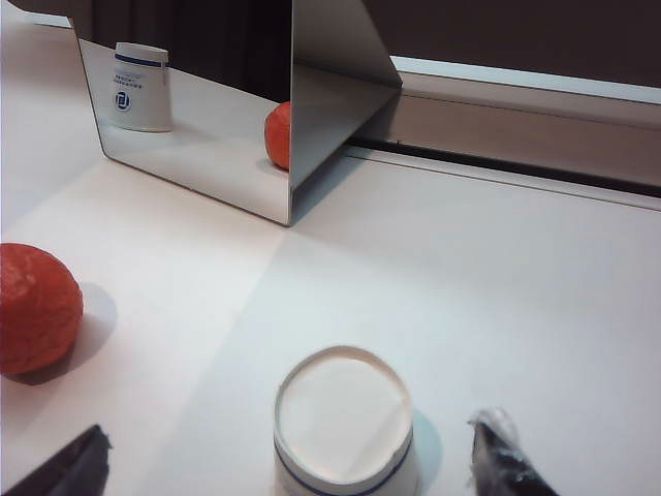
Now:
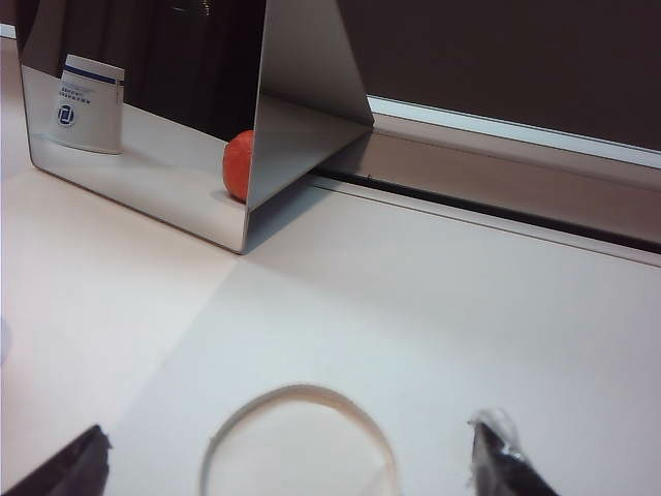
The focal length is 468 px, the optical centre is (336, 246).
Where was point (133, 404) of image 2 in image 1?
[215, 356]
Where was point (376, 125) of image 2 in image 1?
[403, 86]
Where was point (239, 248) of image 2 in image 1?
[286, 221]
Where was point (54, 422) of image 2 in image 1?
[158, 372]
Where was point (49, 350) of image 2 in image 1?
[145, 316]
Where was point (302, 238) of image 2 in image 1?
[339, 207]
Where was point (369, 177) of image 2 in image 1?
[399, 142]
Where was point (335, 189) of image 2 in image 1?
[368, 158]
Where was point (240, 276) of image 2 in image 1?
[288, 246]
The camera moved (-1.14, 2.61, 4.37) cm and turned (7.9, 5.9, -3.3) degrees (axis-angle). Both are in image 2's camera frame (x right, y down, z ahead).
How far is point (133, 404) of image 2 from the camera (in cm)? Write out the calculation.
Same point in image 1: (215, 356)
Lens distortion: small
Corrected for the turn = (215, 356) rotated by (-7.9, -5.9, 3.3) degrees = (147, 423)
Shift in y = 423 - 404 = 19 px
Pixels from centre = 423 - 246 = 177 px
Depth = (focal length * move down - pixels from centre * move ahead) / shift = (468 * 2.61 - 177 * 4.37) / 19 = (1221.48 - 773.49) / 19 = 447.99 / 19 = 23.6 cm
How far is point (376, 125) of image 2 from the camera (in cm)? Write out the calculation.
Same point in image 1: (403, 86)
Lens distortion: small
Corrected for the turn = (403, 86) rotated by (-7.9, -5.9, 3.3) degrees = (360, 159)
Shift in y = 159 - 125 = 34 px
Pixels from centre = 159 - 246 = -87 px
Depth = (focal length * move down - pixels from centre * move ahead) / shift = (468 * 2.61 - (-87) * 4.37) / 34 = (1221.48 - (-380.19)) / 34 = 1601.67 / 34 = 47.1 cm
